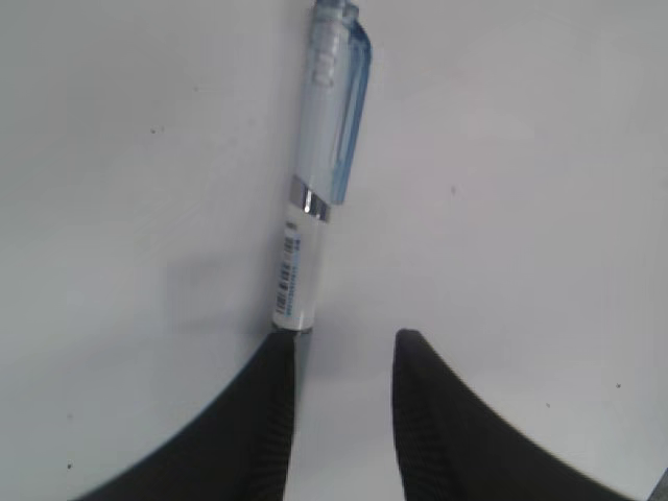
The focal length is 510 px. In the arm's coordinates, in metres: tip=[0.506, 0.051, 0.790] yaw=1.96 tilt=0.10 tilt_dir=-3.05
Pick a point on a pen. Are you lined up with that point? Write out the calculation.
Pen: pixel (339, 46)
Going straight down, the gripper lands at: (339, 317)
Offset right in the picture ≈ -0.001 m
Offset up in the picture ≈ 0.073 m
Picture right, in the arm's axes = (cos(yaw), sin(yaw)) = (cos(1.96), sin(1.96)) = (-0.379, 0.925)
Picture up, in the arm's axes = (-sin(yaw), cos(yaw)) = (-0.925, -0.379)
Move = offset right * picture right + offset up * picture up = -0.001 * (-0.379, 0.925) + 0.073 * (-0.925, -0.379) = (-0.067, -0.029) m
Target = tip + move = (0.506, 0.051) + (-0.067, -0.029) = (0.439, 0.022) m
Distance to move = sqrt((-0.067)^2 + (-0.029)^2) = 0.073 m
Lined up (within 0.02 m)? 0.073 >= 0.02, so no
